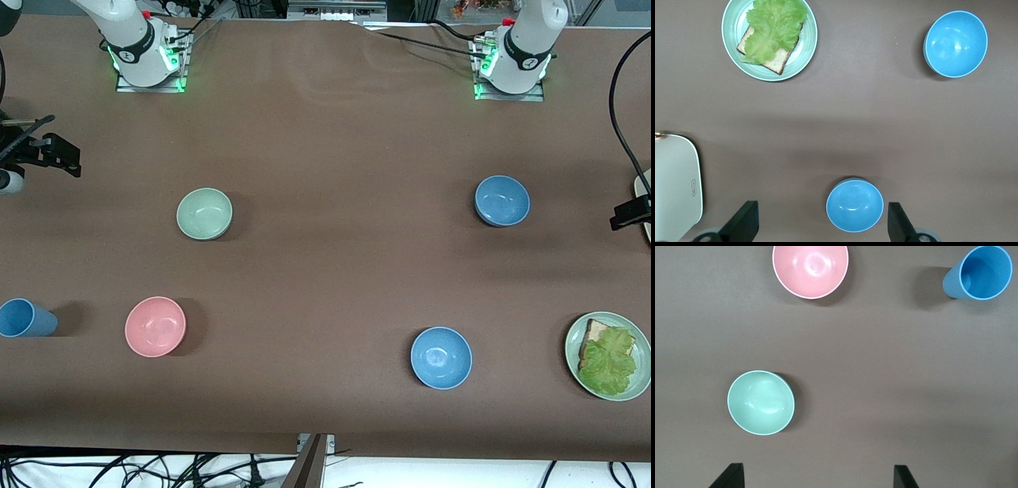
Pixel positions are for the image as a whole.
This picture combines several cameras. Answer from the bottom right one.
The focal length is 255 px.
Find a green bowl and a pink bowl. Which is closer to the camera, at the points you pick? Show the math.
Green bowl: pixel (761, 402), depth ≈ 55.7 cm
Pink bowl: pixel (809, 258), depth ≈ 48.9 cm
Depths: 48.9 < 55.7
Answer: pink bowl
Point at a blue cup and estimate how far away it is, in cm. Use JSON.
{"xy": [977, 272], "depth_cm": 46.5}
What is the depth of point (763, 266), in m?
0.504
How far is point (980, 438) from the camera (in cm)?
55.9
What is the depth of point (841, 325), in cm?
52.2
